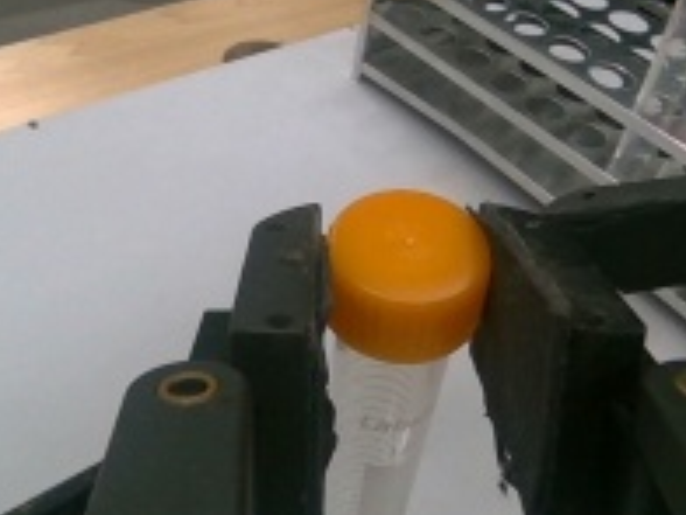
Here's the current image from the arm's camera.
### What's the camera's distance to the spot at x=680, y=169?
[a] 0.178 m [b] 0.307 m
b

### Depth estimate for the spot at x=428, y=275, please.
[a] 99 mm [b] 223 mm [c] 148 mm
a

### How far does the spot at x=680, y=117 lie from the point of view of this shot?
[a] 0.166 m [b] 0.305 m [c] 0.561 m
b

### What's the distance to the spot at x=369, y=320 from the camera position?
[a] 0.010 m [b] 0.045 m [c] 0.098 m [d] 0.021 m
c

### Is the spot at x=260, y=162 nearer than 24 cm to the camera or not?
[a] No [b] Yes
a

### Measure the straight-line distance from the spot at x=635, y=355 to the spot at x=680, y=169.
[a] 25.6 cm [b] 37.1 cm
a

